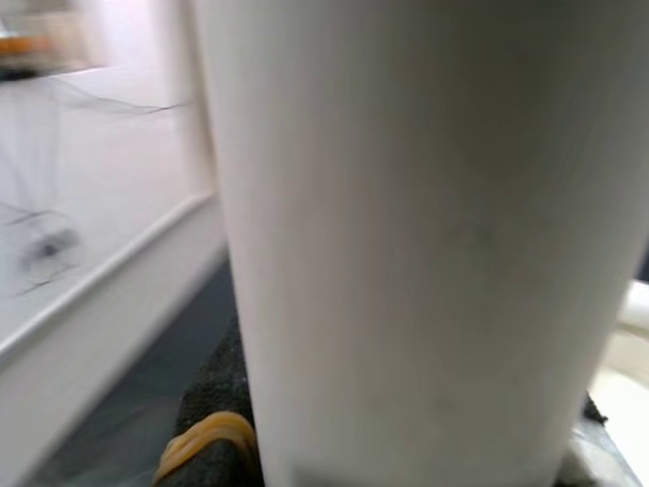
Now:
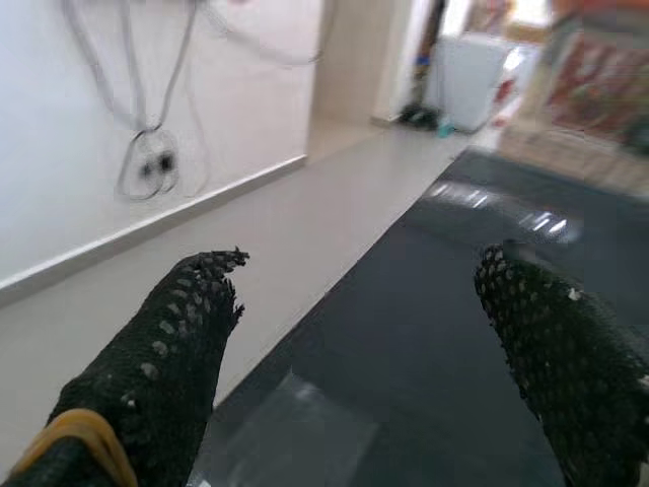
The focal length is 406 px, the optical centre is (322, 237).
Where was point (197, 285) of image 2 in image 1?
on the gripper
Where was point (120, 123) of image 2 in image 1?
out of view
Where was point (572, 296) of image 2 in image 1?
on the gripper
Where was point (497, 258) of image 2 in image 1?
on the gripper
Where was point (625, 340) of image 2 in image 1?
on the gripper
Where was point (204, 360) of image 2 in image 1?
on the gripper
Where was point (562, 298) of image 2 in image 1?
on the gripper
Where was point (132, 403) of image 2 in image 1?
on the gripper
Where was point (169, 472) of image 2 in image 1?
on the gripper
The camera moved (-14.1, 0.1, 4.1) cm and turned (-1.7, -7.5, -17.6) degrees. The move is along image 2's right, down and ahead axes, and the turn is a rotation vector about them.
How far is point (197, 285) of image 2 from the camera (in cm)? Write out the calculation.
In image 1: it moves with the camera, so can't triangulate
Depth by eye ≈ 8.1 cm
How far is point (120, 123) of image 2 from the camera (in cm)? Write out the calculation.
In image 1: out of view, so can't triangulate
Depth by eye ≈ 105.1 cm
